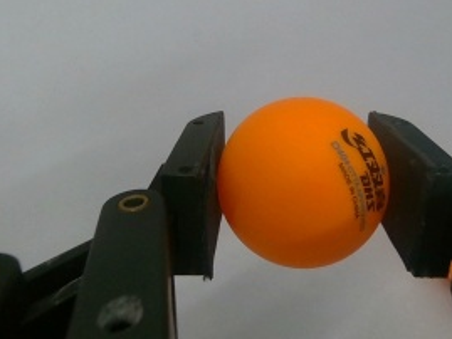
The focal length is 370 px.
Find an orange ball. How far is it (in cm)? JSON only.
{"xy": [304, 180], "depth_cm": 7.9}
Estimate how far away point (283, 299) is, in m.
0.162
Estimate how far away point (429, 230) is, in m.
0.077
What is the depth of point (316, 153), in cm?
8.1
